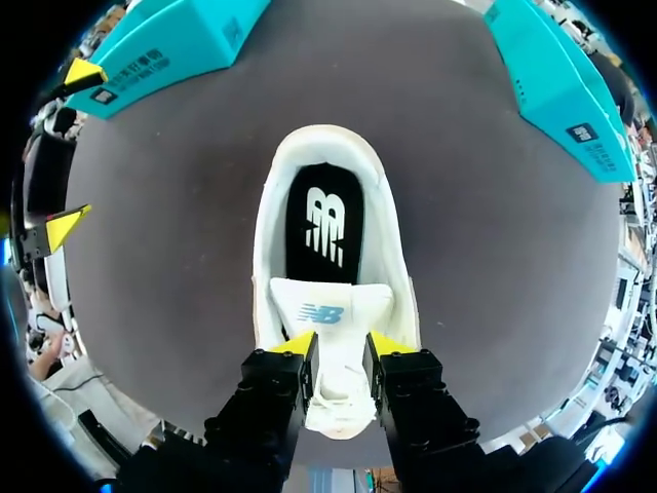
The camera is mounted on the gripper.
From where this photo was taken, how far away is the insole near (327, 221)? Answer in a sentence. The distance between the lens and the insole near (327, 221) is 16.0 cm.
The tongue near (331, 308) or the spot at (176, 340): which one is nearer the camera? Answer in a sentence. Weighing the tongue near (331, 308) against the spot at (176, 340) for camera distance, the nearer is the tongue near (331, 308).
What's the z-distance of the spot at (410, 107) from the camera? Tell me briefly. The spot at (410, 107) sits 19.0 cm from the camera.
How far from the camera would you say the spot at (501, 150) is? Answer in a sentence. The camera sees the spot at (501, 150) at a depth of 19.7 cm.
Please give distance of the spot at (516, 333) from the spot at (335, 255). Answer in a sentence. The estimated distance from the spot at (335, 255) to the spot at (516, 333) is 29.6 cm.
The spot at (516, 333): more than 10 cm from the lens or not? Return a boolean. True
